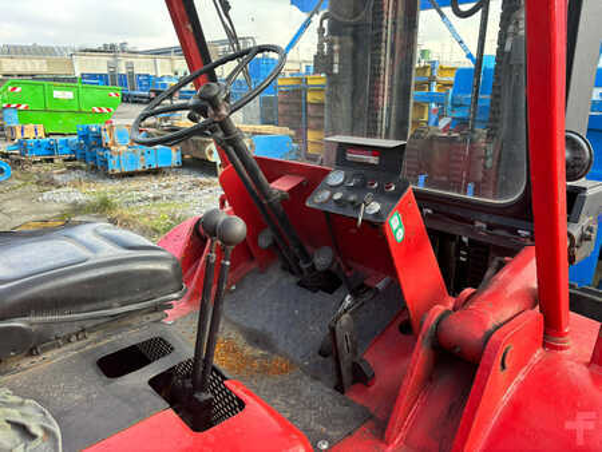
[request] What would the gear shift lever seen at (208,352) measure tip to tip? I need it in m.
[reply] 0.44 m
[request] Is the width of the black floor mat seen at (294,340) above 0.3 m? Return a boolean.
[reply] true
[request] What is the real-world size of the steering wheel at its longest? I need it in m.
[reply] 0.42 m
